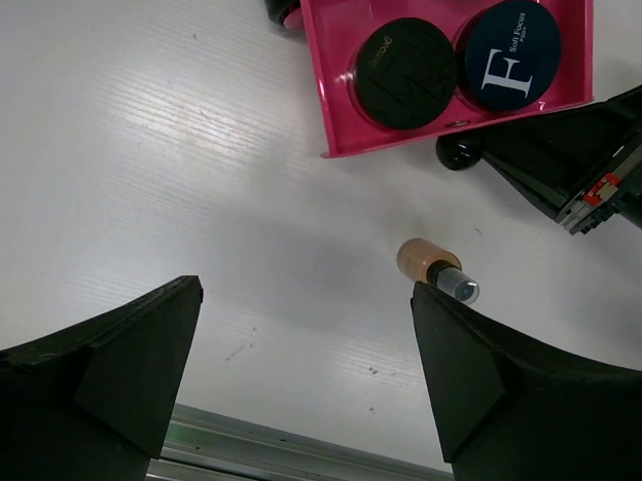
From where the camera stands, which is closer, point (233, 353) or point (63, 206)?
point (63, 206)

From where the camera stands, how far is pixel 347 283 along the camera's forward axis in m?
0.355

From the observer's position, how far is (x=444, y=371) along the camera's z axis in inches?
4.30

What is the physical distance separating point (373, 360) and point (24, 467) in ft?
1.087

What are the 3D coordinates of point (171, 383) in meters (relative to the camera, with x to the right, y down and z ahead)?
(-0.046, 0.044, 0.124)

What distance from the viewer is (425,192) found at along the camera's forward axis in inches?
13.73

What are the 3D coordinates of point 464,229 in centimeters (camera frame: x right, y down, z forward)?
(12.8, -1.0, 36.0)

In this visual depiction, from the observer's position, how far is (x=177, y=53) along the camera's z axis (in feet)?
0.993

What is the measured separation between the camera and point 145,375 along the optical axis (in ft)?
0.345

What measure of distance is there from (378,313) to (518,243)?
14.4 centimetres

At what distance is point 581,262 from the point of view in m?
0.382

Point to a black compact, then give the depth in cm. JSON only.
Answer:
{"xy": [401, 71], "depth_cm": 24.0}

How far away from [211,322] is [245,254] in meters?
0.067

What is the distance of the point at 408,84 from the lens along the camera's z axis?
0.795 ft

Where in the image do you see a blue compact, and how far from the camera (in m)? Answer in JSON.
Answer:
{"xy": [505, 57], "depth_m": 0.249}

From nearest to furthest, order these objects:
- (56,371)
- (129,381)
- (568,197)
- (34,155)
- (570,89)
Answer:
(56,371) < (129,381) < (568,197) < (570,89) < (34,155)

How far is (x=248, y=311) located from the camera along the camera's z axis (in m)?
0.349

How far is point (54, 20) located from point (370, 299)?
32.5 cm

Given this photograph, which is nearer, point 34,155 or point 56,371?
point 56,371
